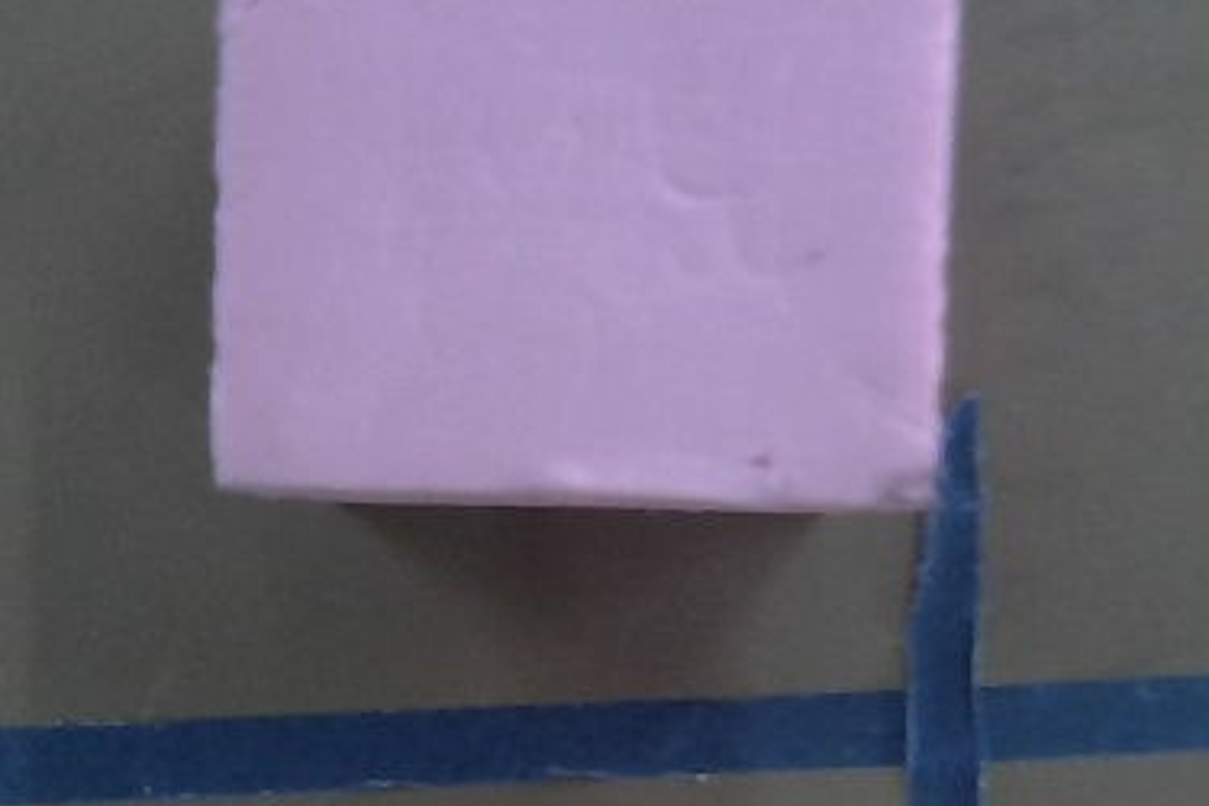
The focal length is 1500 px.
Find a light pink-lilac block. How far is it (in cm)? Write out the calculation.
Location: (588, 62)
Edges: (222, 135), (950, 151)
Span in pixels = sqrt((950 - 222)^2 + (151 - 135)^2) = 728 px
True span ≈ 6.2 cm
Distance from the camera = focal length * true span / span in pixels = 1500 * 6.2 / 728 = 12.8 cm
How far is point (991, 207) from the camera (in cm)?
19.0
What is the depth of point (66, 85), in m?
0.181
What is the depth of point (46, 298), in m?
0.182
